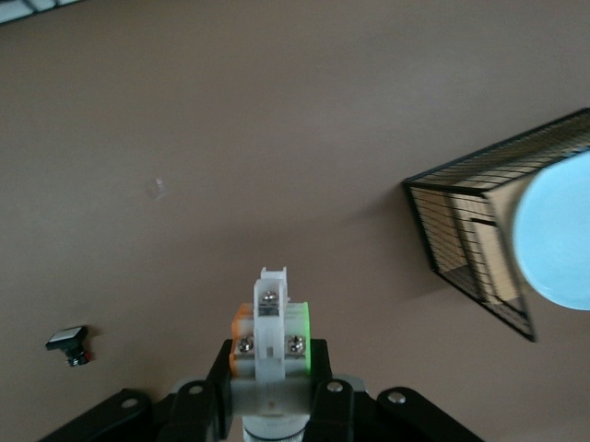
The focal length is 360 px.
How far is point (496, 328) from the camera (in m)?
0.592
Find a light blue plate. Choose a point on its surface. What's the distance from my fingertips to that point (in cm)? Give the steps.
Where the fingertips would meet: at (275, 359), depth: about 16.4 cm
Light blue plate: at (551, 218), depth: about 39.5 cm
Forward = object depth - fingertip depth = 39.5 - 16.4 = 23.1 cm
Right of the fingertips: about 29.4 cm
Down from the fingertips: about -6.9 cm
Straight-line distance = sqrt(forward^2 + right^2 + down^2) = sqrt(23.1^2 + 29.4^2 + (-6.9)^2) = 38.0 cm
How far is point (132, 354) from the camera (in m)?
0.594
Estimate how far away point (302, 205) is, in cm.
55.6
